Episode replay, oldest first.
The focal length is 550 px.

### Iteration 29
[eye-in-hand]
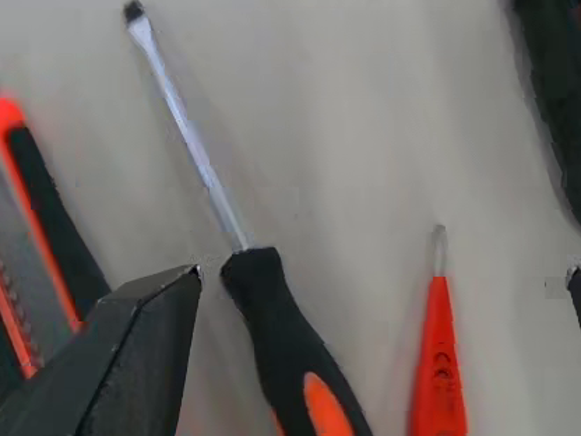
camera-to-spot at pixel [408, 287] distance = 7.4 inches
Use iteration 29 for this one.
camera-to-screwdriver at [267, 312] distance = 6.5 inches
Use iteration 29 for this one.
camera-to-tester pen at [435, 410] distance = 6.6 inches

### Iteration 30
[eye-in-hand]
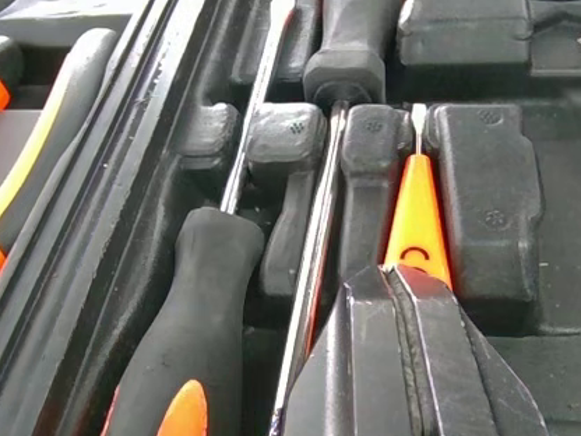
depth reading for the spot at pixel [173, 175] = 5.1 inches
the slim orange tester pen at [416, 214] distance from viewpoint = 4.4 inches

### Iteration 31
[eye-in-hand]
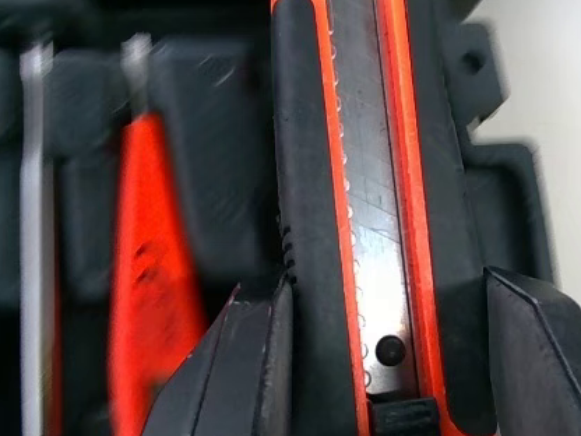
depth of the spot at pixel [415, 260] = 3.9 inches
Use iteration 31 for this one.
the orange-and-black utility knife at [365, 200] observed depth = 4.2 inches
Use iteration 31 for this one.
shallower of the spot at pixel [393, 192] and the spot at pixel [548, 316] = the spot at pixel [548, 316]
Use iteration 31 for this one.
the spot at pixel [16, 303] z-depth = 4.2 inches
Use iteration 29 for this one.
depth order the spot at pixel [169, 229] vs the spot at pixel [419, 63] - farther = the spot at pixel [419, 63]
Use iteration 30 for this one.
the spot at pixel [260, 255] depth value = 4.6 inches
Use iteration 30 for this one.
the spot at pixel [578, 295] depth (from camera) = 4.3 inches
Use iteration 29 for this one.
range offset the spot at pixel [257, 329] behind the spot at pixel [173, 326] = 3.0 inches
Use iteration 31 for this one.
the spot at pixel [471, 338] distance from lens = 3.7 inches
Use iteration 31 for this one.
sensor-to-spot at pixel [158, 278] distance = 4.1 inches
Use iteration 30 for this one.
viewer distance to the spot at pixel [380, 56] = 5.7 inches
